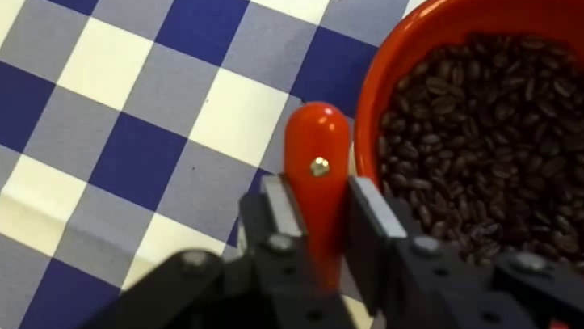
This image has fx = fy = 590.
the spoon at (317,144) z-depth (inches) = 6.4
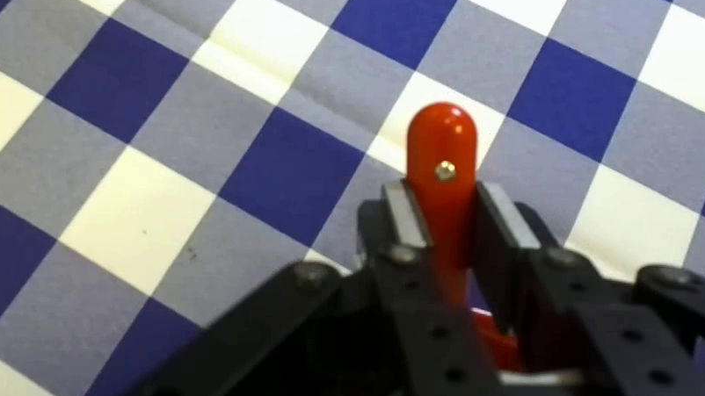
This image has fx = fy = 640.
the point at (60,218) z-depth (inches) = 9.4
